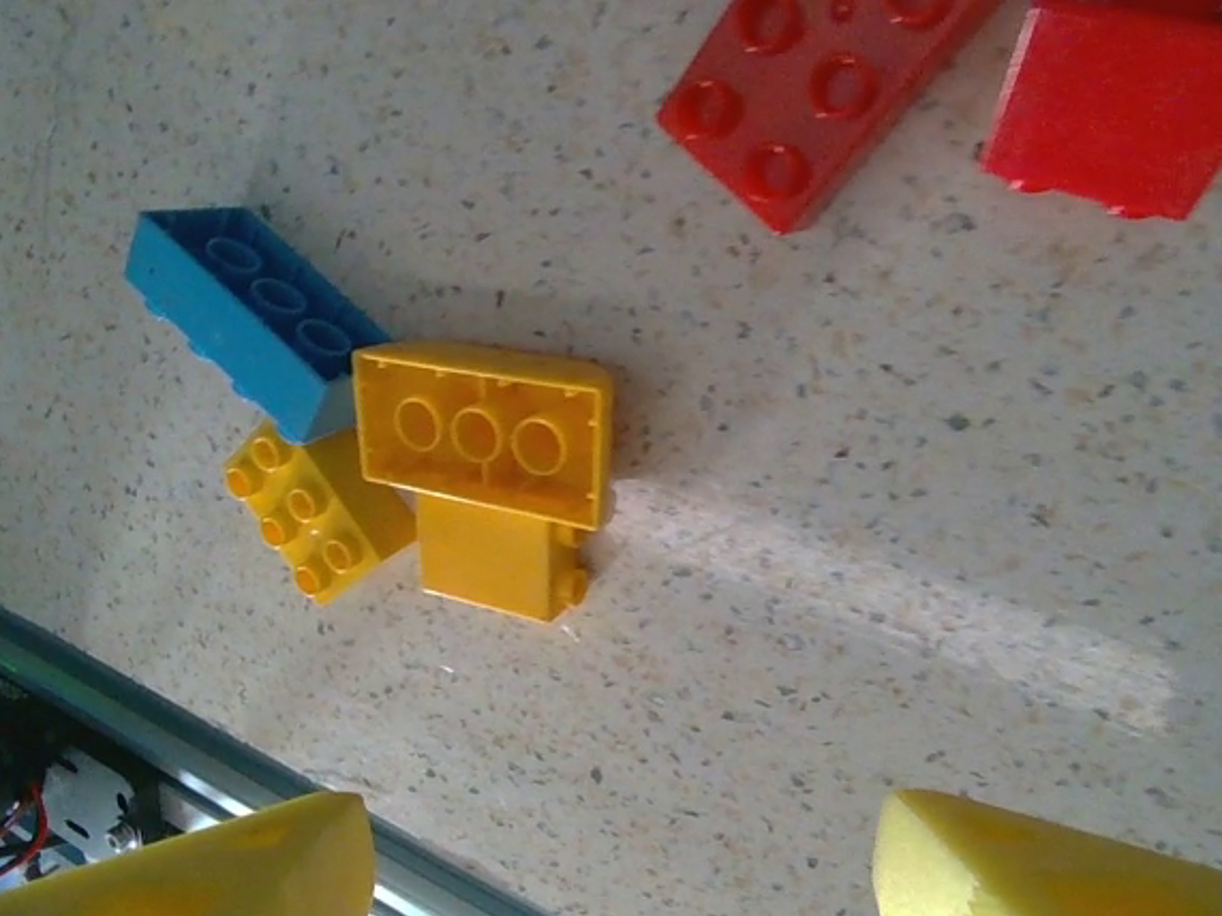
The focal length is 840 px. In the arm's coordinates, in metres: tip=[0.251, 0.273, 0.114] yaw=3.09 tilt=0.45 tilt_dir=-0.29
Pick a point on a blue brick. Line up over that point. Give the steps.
Blue brick: at (245, 300)
Where the gripper would land: (825, 528)
Gap right in the picture ≈ -0.139 m
Gap up in the picture ≈ 0.046 m
Picture right, in the arm's axes = (cos(yaw), sin(yaw)) = (cos(3.09), sin(3.09)) = (-0.999, 0.052)
Picture up, in the arm's axes = (-sin(yaw), cos(yaw)) = (-0.052, -0.999)
Move = gap right × picture right + gap up × picture up = -0.139 × (-0.999, 0.052) + 0.046 × (-0.052, -0.999) = (0.136, -0.053) m
Goal = tip + move = (0.251, 0.273) + (0.136, -0.053) = (0.387, 0.220) m
Length of the move = √(0.136² + (-0.053)²) = 0.146 m
Lined up before moving (within 0.02 m)? 0.146 ≥ 0.02, so no
